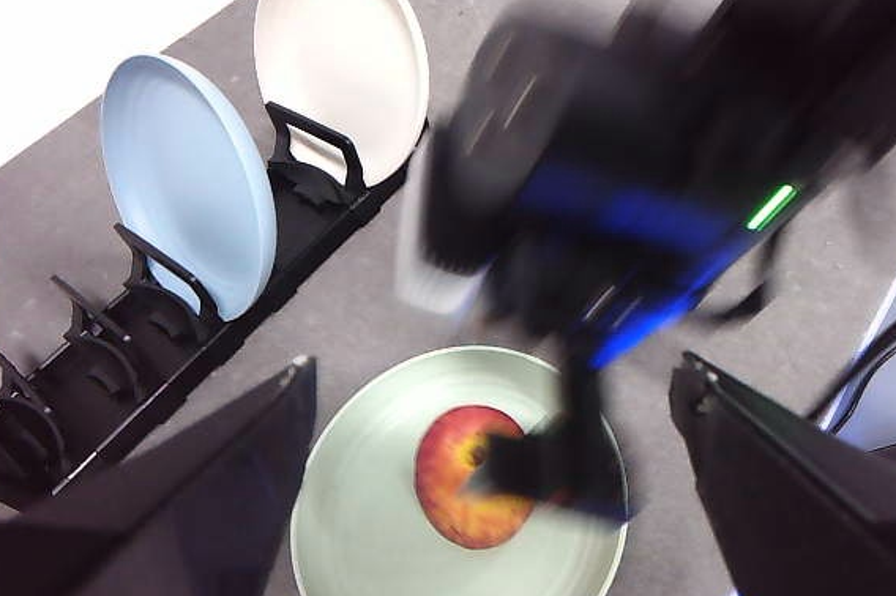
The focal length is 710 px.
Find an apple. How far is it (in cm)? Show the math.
Location: (477, 521)
Endpoints: (461, 408), (480, 547)
Span in the image = sqrt((480 - 461)^2 + (547 - 408)^2) = 140 px
Physical span ≈ 8.1 cm
Distance from the camera = focal length * physical span / span in the image = 710 * 8.1 / 140 = 41.1 cm
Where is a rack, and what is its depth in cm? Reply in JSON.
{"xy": [133, 355], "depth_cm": 53.6}
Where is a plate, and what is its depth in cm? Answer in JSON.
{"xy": [182, 161], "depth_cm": 53.9}
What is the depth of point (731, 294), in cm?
50.4
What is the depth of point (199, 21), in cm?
87.3
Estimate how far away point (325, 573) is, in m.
0.43
